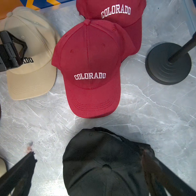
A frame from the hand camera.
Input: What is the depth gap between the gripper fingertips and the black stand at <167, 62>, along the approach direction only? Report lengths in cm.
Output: 24.5cm.
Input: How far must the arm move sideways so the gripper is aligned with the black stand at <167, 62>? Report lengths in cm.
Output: Right by 21.3cm.
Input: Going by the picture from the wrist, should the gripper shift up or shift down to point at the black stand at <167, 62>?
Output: Up.
